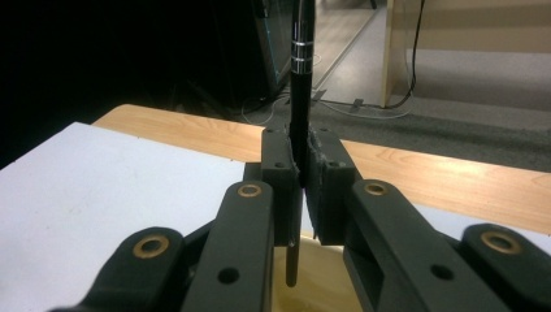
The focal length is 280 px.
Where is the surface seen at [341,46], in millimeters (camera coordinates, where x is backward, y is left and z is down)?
(-2293, -537, -891)

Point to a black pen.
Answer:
(300,78)

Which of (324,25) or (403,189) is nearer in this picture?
(403,189)

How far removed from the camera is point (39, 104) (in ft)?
2.96

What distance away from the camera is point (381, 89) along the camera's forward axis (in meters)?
1.56

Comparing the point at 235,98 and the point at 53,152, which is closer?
the point at 53,152

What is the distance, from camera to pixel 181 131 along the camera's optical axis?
0.51 metres

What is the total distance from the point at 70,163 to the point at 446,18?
5.156ft

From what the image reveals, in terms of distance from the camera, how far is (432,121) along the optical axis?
1.43m

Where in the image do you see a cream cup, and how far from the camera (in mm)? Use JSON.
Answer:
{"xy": [319, 286], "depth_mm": 188}

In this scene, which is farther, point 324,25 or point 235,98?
point 324,25

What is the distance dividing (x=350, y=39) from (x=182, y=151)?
2.27m

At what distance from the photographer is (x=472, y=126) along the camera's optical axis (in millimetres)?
1353

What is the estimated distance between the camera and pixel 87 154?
471mm

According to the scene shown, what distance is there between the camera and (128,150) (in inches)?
18.03

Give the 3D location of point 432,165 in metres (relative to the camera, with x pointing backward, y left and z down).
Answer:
(-0.345, -0.193, 0.012)

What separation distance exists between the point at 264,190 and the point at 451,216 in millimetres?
267

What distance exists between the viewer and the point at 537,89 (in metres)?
1.46

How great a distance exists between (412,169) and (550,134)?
1.36 meters
